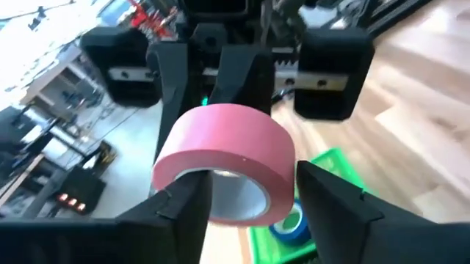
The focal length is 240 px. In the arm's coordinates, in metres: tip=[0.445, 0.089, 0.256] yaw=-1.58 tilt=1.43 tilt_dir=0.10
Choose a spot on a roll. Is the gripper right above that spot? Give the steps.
Roll: at (223, 147)
Spot straight below the gripper: (258, 175)
Error right in the image ≈ 0.004 m
Error up in the image ≈ -0.016 m (measured in the arm's xy plane; from this camera angle, the point appears above the landing spot)
Image right, in the arm's axes = (cos(yaw), sin(yaw)) = (cos(-1.58), sin(-1.58)) = (-0.009, -1.000)
Image up, in the arm's axes = (-sin(yaw), cos(yaw)) = (1.000, -0.009)
Move = error right × image right + error up × image up = 0.004 × (-0.009, -1.000) + (-0.016) × (1.000, -0.009) = (-0.016, -0.004) m
Goal = tip + move = (0.445, 0.089) + (-0.016, -0.004) = (0.429, 0.085) m
Length of the move = √((-0.016)² + (-0.004)²) = 0.016 m
Lined up (within 0.02 m)? 0.016 < 0.02, so yes
